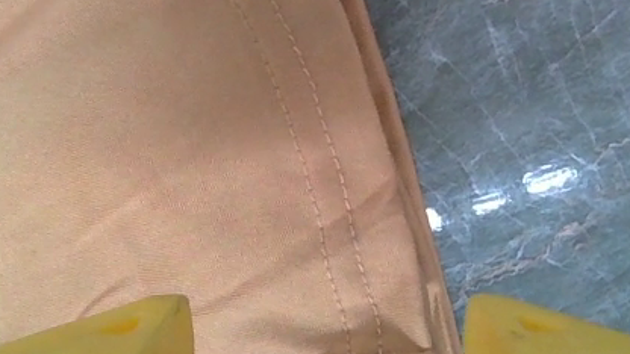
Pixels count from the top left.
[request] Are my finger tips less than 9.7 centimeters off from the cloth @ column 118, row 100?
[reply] yes
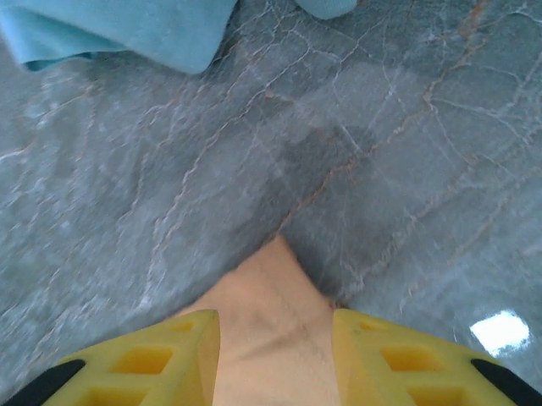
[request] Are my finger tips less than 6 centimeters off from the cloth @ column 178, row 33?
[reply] no
